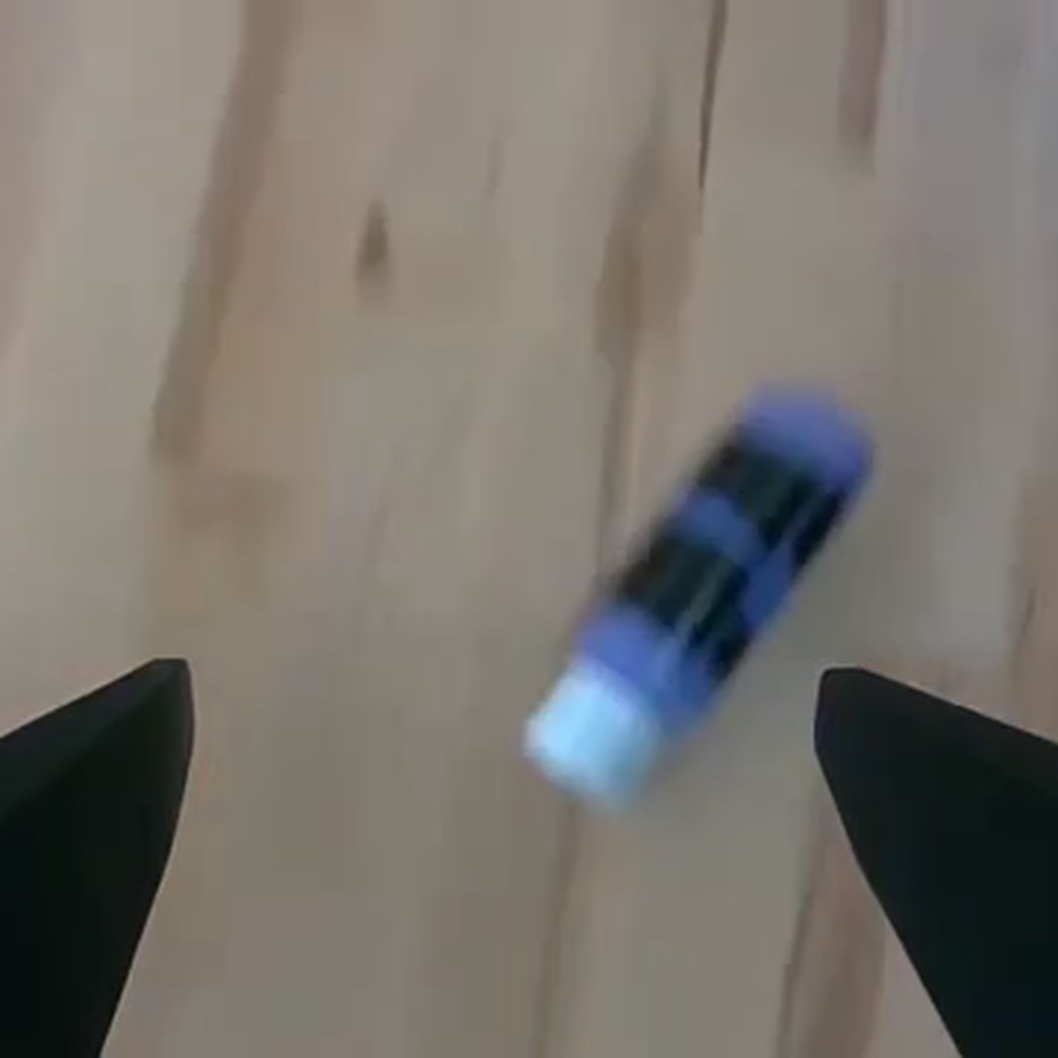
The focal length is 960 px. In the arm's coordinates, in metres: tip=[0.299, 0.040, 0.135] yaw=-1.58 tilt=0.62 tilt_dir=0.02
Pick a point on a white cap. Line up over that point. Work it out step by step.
White cap: at (595, 736)
Going straight down, the gripper lands at: (479, 758)
Error right in the image ≈ 0.023 m
Error up in the image ≈ 0.003 m
Image right, in the arm's axes = (cos(yaw), sin(yaw)) = (cos(-1.58), sin(-1.58)) = (-0.009, -1.000)
Image up, in the arm's axes = (-sin(yaw), cos(yaw)) = (1.000, -0.009)
Move = error right · image right + error up · image up = 0.023 · (-0.009, -1.000) + 0.003 · (1.000, -0.009) = (0.003, -0.023) m
New position = tip + move = (0.299, 0.040) + (0.003, -0.023) = (0.302, 0.017) m
Length of the move = √(0.003² + (-0.023)²) = 0.023 m
Lined up before the move (within 0.02 m)? 0.023 ≥ 0.02, so no
